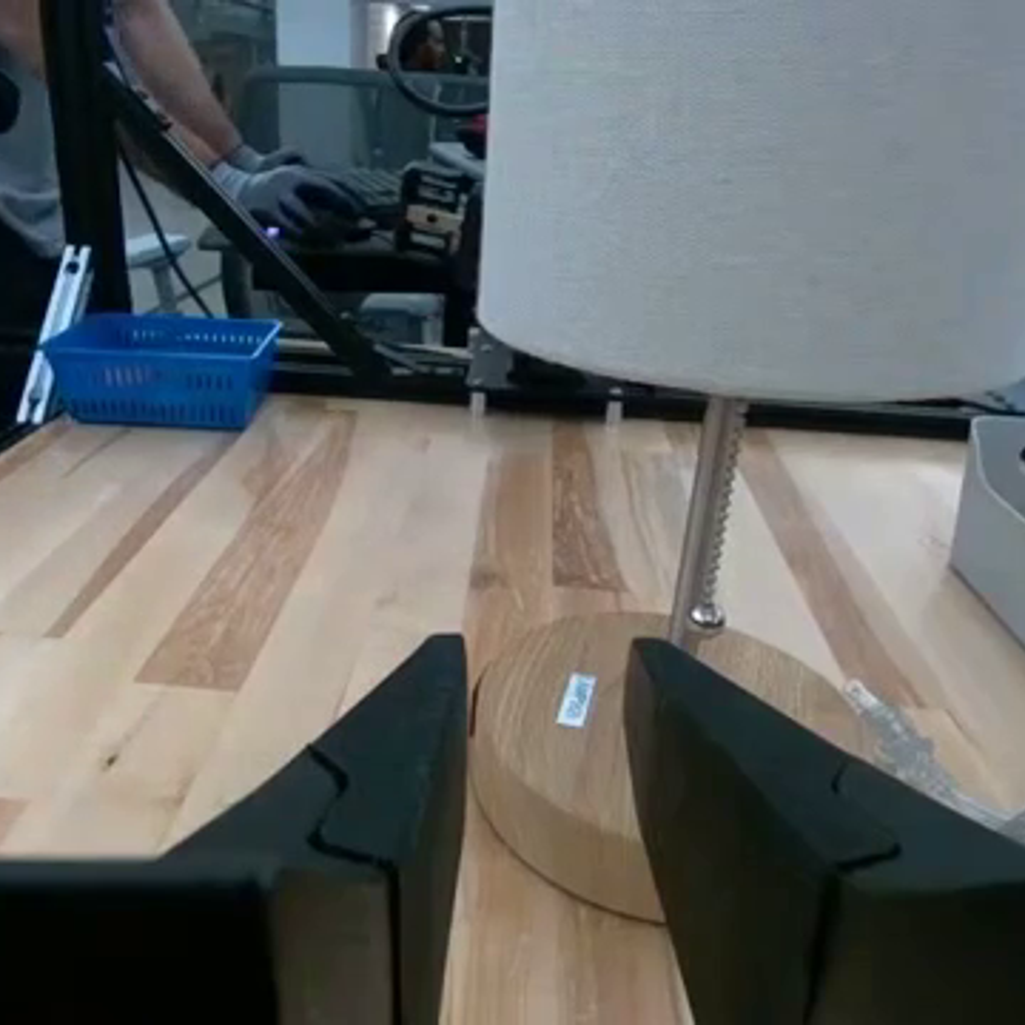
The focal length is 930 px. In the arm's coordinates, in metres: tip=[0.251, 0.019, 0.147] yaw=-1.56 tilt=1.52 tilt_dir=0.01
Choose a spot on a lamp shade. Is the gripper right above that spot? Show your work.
Lamp shade: at (787, 169)
Where the gripper would land: below the image
Gap right in the image: about 0.054 m
Gap up in the image: about 0.113 m
Image right, in the arm's axes = (cos(yaw), sin(yaw)) = (cos(-1.56), sin(-1.56)) = (0.011, -1.000)
Image up, in the arm's axes = (-sin(yaw), cos(yaw)) = (1.000, 0.011)
Move = gap right * image right + gap up * image up = 0.054 * (0.011, -1.000) + 0.113 * (1.000, 0.011) = (0.114, -0.053) m
Goal = tip + move = (0.251, 0.019) + (0.114, -0.053) = (0.365, -0.034) m
Distance to move = sqrt(0.114^2 + (-0.053)^2) = 0.126 m
Lined up (within 0.02 m)? 0.126 >= 0.02, so no
